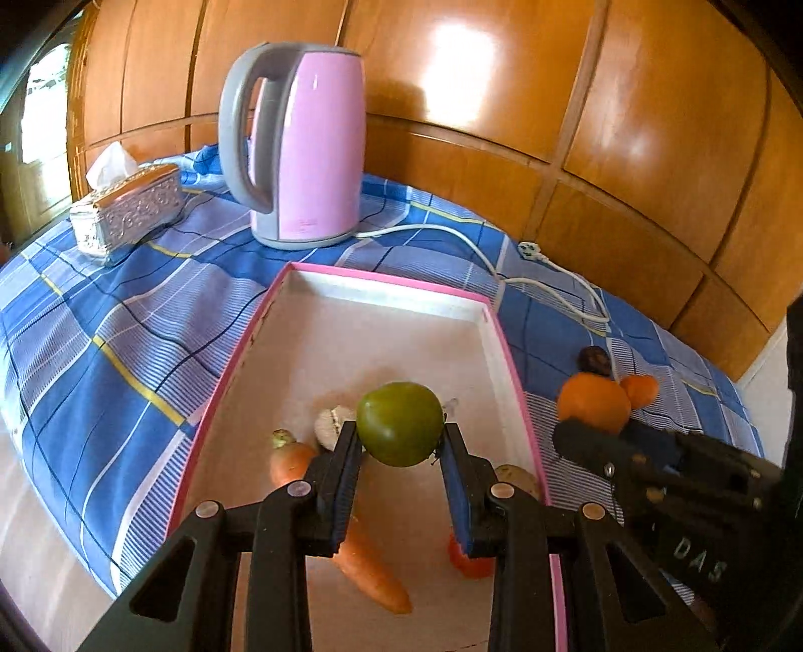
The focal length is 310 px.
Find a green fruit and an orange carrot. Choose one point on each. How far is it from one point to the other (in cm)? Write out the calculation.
Green fruit: pixel (400, 417), depth: about 10.2 cm
Orange carrot: pixel (358, 560), depth: about 11.0 cm
Gap across the image: about 7.1 cm
Depth gap = 11.0 - 10.2 = 0.8 cm
Total distance = sqrt(gap across the image^2 + depth gap^2) = sqrt(7.1^2 + 0.8^2) = 7.1 cm
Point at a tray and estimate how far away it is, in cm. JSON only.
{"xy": [330, 333], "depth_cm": 23.6}
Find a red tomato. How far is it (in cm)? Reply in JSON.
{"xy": [481, 566], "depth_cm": 11.9}
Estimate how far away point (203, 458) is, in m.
0.126
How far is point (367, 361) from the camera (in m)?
0.224
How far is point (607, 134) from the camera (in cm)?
29.9
